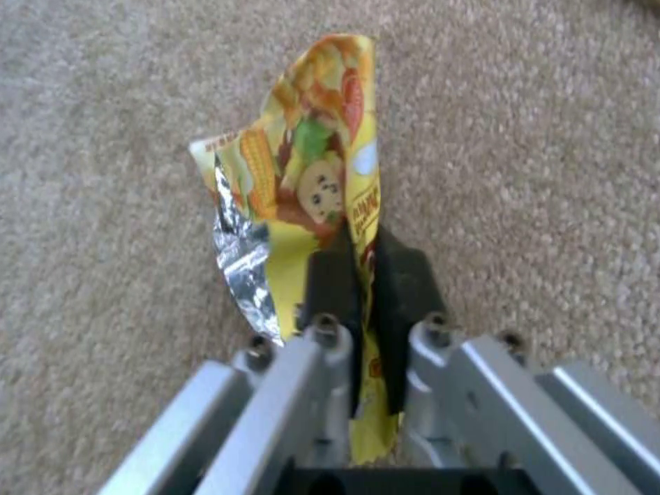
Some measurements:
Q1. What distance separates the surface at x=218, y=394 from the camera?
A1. about 7.0 cm

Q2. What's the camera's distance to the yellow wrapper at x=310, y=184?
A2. about 13.0 cm

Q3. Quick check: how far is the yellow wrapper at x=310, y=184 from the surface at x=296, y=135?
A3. about 1.6 cm

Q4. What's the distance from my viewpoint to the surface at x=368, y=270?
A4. about 11.8 cm

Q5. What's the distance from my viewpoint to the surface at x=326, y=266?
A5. about 10.8 cm

